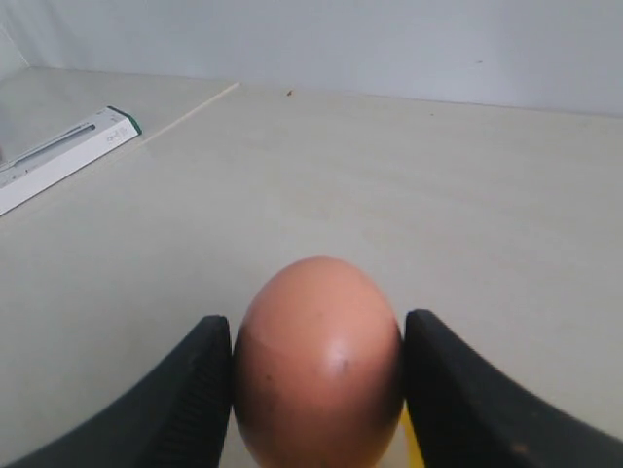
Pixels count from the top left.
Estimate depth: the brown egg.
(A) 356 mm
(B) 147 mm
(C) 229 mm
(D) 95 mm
D
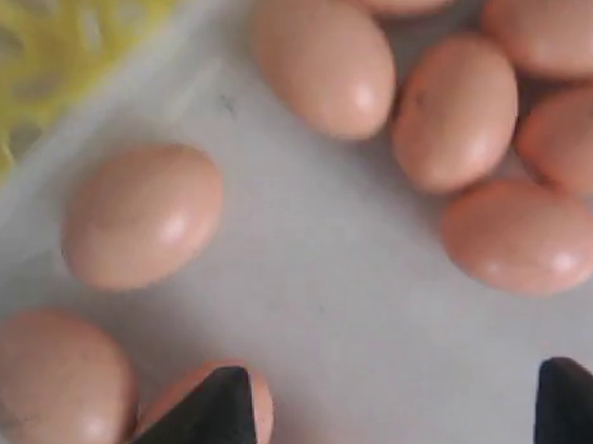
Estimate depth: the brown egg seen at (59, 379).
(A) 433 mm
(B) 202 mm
B
